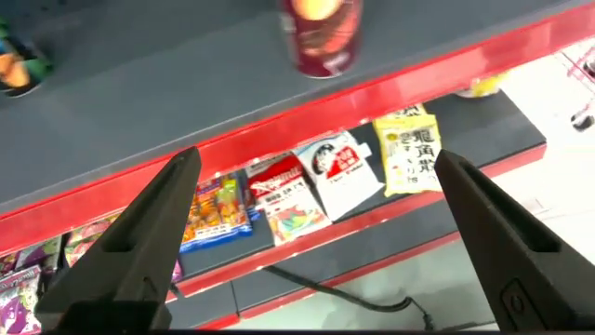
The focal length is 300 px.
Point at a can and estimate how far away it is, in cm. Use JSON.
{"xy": [319, 21], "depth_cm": 23.5}
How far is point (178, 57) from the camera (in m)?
0.337
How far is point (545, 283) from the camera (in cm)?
7.0
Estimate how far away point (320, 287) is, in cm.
97.6
